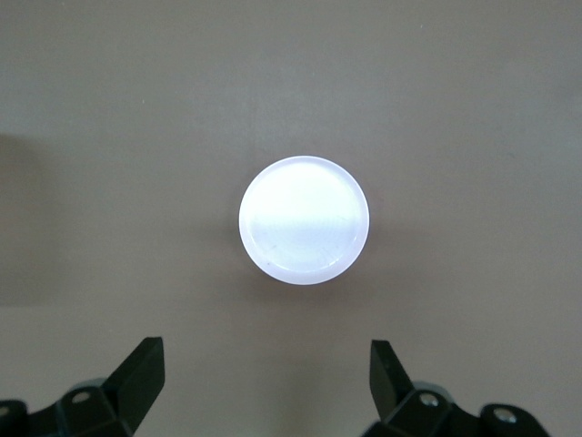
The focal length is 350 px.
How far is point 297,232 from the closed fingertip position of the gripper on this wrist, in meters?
0.357

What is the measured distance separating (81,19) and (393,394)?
586mm

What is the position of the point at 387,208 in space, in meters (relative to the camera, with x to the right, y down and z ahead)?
(0.138, -0.017, 0.515)

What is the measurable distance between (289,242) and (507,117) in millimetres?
359

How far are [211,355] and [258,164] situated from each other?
1.003ft

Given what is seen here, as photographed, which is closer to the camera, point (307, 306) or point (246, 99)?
point (246, 99)

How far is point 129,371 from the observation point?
0.396 feet

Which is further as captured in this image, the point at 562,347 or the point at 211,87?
the point at 562,347

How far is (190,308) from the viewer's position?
53.8 centimetres

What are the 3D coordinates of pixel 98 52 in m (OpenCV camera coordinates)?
(-0.269, -0.232, 0.482)

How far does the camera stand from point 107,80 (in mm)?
488

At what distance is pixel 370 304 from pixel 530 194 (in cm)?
28.6

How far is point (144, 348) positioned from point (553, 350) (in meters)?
0.643

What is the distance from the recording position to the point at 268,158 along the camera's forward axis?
1.655 feet

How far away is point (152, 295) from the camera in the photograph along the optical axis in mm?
535

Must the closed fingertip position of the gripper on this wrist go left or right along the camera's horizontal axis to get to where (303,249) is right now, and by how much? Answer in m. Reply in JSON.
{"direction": "right", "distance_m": 0.026}

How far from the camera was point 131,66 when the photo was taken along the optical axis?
1.591ft

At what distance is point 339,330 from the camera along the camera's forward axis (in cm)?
54.4

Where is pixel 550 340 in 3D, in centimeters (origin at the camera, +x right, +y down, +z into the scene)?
(40.3, 18.8, 54.6)

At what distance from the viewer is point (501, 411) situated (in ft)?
0.317

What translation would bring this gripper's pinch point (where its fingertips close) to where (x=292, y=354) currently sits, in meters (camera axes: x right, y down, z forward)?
(0.009, 0.151, 0.386)

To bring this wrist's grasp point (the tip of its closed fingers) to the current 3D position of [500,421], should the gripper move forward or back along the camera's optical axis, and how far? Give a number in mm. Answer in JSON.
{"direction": "back", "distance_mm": 71}

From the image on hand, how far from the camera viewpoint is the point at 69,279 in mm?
531

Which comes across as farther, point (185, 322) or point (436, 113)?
point (185, 322)

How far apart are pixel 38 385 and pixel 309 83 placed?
24.76 inches
